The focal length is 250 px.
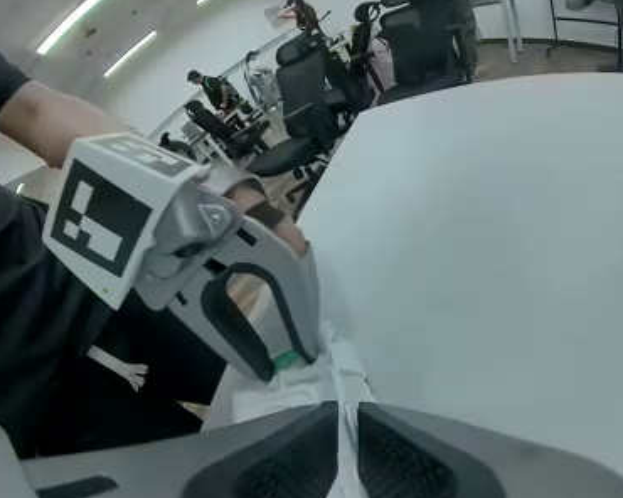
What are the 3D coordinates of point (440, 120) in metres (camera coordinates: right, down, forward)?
(0.195, -0.210, 0.357)

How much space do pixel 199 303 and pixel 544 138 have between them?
0.399m

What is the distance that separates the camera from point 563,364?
10.4cm

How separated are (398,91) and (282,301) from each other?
5.994 feet

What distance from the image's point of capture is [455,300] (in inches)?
6.96

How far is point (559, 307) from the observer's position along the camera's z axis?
12.7cm

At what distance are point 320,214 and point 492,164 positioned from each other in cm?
22.8

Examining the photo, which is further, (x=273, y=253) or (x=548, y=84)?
(x=548, y=84)

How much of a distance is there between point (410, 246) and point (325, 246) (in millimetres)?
107

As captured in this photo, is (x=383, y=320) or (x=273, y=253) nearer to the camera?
(x=273, y=253)

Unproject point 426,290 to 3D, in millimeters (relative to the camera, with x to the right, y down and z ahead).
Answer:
(96, 33, 197)

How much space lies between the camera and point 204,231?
5.62 inches

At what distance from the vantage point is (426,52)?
1.487 meters

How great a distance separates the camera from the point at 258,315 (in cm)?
28.6

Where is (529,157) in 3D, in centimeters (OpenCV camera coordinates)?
(23.7, -11.2, 22.1)

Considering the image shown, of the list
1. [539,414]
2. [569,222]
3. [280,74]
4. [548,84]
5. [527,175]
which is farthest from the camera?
[280,74]

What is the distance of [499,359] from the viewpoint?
0.433ft

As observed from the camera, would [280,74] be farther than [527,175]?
Yes

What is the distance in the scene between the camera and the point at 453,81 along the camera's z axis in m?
1.246

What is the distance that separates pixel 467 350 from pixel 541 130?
0.300 metres

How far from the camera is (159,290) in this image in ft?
0.552

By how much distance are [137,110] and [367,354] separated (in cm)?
624.3

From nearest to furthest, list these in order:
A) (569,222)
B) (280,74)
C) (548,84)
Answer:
(569,222) → (548,84) → (280,74)
